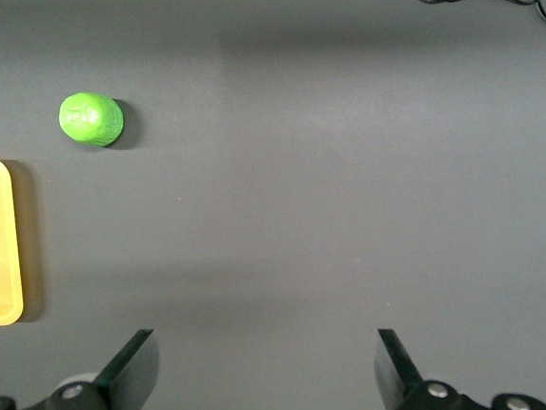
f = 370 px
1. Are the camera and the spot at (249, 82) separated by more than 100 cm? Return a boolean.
False
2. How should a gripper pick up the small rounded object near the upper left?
Close the fingers gently around its sides so it doesn't roll away.
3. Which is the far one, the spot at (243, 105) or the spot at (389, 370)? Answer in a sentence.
It would be the spot at (243, 105).
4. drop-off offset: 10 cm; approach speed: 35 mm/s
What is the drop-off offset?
10 cm
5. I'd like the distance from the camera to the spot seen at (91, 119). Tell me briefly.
50.4 cm, roughly.
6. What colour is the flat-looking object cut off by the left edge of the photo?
Yellow
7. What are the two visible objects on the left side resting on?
A plain grey surface
